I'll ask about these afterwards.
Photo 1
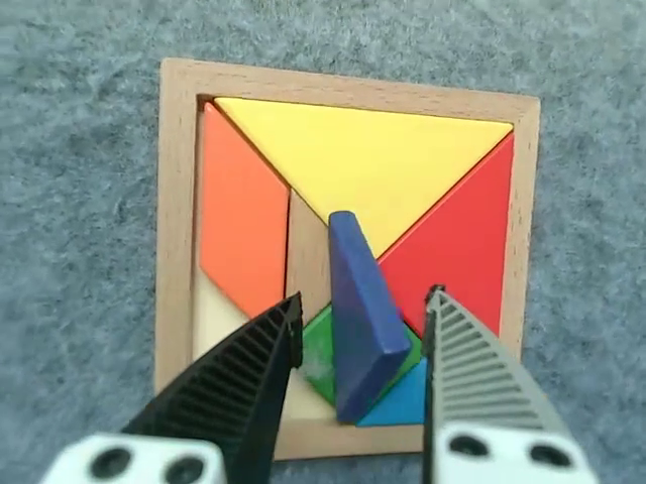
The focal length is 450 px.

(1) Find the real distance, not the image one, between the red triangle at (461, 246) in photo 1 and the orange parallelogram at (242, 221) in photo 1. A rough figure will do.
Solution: 3 inches
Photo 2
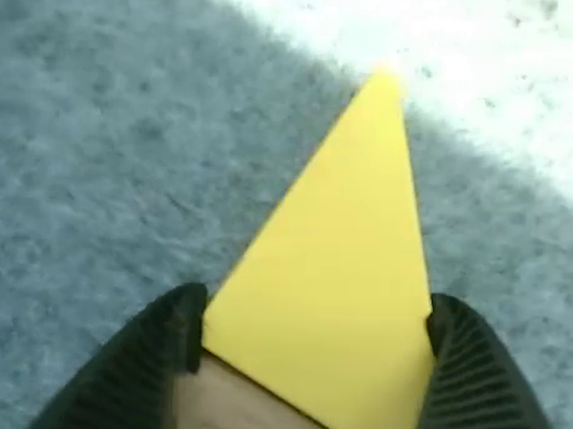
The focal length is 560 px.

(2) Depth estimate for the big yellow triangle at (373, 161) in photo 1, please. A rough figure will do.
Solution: 6 inches
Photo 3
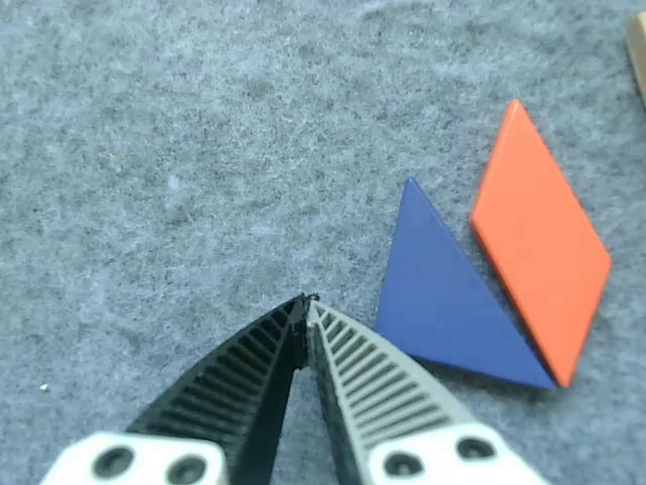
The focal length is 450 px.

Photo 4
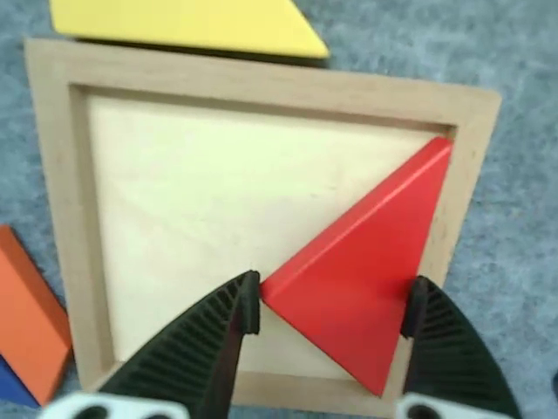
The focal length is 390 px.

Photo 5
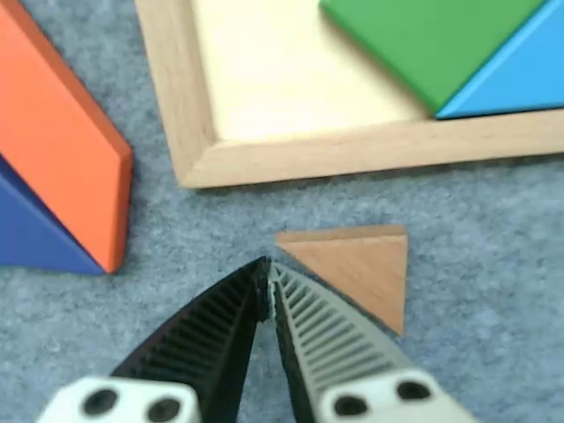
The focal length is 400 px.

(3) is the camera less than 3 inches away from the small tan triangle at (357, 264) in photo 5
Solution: Nope
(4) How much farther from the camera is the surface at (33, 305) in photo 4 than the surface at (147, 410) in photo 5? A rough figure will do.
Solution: 2 inches
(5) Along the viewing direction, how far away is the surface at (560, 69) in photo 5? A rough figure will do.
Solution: 3 inches
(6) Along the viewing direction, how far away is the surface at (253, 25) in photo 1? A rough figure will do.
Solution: 5 inches
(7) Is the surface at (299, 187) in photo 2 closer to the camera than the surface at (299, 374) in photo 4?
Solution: Yep
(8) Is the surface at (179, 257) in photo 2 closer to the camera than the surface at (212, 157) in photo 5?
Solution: Nope
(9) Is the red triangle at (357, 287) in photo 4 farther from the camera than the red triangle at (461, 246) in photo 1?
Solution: Nope
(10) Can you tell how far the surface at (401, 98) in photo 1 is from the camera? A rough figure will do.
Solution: 6 inches
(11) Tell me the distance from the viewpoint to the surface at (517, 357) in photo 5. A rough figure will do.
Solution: 5 inches
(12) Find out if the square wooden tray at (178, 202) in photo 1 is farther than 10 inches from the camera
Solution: Nope
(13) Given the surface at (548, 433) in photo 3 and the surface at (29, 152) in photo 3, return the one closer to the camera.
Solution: The surface at (548, 433) in photo 3
